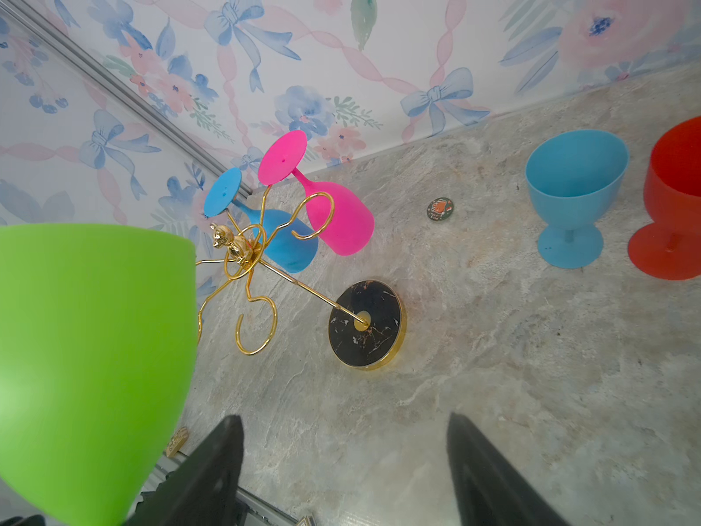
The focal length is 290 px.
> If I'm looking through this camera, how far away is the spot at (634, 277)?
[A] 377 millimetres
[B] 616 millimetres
[A] 377 millimetres
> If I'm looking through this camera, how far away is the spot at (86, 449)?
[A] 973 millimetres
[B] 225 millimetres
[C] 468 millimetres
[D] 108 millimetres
[D] 108 millimetres
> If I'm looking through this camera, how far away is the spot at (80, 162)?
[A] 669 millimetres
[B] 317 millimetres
[A] 669 millimetres
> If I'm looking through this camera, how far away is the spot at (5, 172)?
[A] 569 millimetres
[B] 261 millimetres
[A] 569 millimetres
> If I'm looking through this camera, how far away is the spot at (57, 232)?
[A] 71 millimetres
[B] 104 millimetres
[B] 104 millimetres
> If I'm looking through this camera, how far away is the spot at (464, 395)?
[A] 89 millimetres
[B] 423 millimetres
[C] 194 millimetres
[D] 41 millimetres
[B] 423 millimetres
